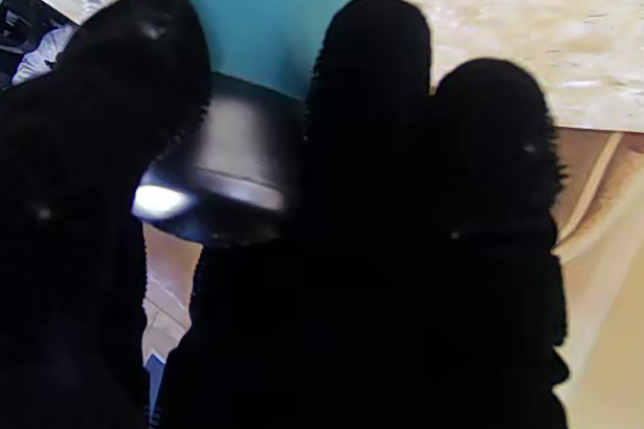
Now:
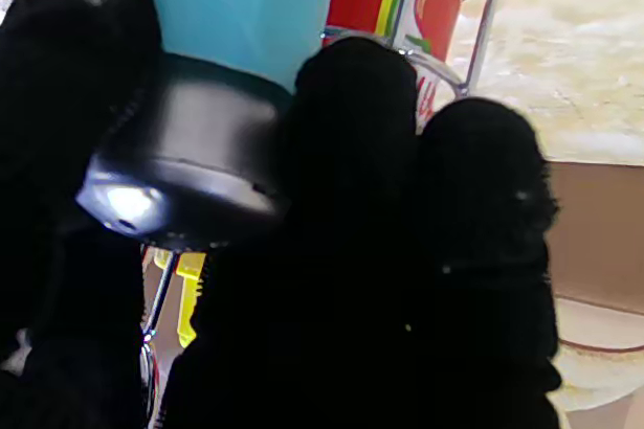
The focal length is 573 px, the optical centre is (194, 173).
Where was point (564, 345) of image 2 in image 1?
hidden
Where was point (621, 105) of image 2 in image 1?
[538, 60]
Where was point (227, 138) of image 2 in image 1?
moved
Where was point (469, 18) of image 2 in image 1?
out of view
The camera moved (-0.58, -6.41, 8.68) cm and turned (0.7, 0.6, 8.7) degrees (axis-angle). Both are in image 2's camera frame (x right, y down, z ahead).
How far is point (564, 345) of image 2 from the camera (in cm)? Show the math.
Match in image 1: hidden, so can't triangulate
Depth by eye: about 32.1 cm
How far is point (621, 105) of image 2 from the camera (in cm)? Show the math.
Match in image 1: (538, 60)
Lens distortion: small
Without the rotation = (538, 60) rotated by (-0.7, -0.6, -8.7) degrees = (509, 18)
Parallax in x = 509 - 621 = -112 px
Pixels from centre = 509 - 194 = 315 px
Depth = (focal length * move right - pixels from centre * move ahead) / parallax = (573 * (-0.58) - 315 * 8.68) / (-112) = (-332.34 - 2734.2) / (-112) = -3066.54 / (-112) = 27.4 cm
